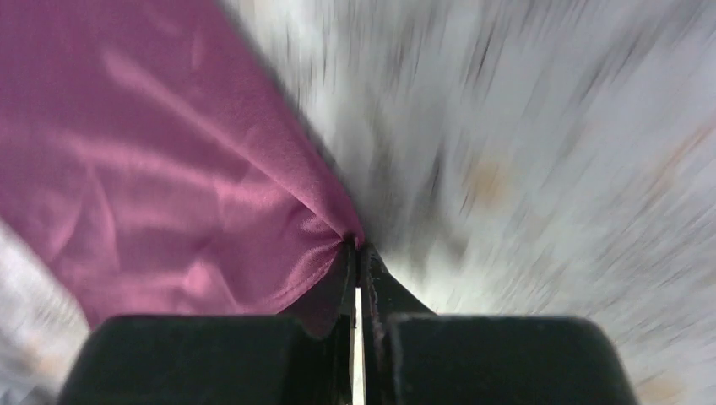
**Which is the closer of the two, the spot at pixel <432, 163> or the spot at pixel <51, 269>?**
the spot at pixel <432, 163>

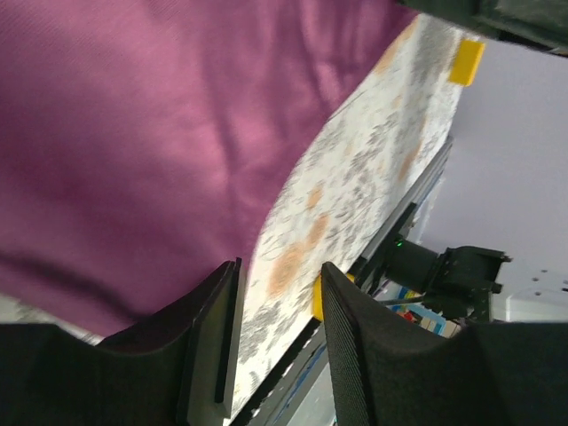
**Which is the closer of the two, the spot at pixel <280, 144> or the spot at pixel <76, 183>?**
the spot at pixel <76, 183>

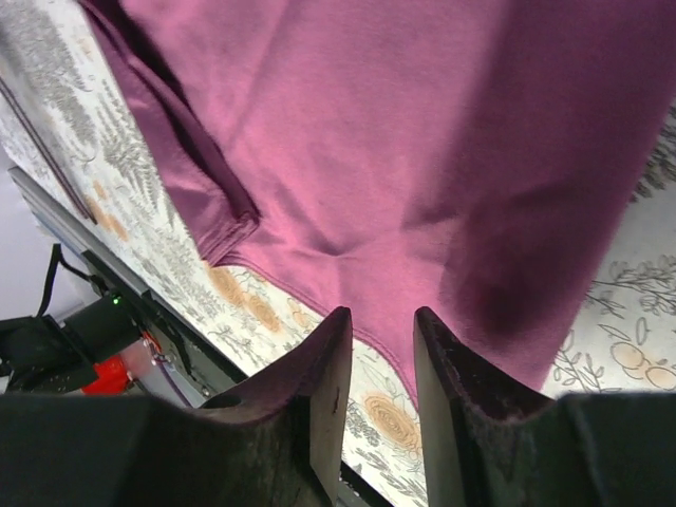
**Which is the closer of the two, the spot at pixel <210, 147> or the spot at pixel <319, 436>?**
the spot at pixel <319, 436>

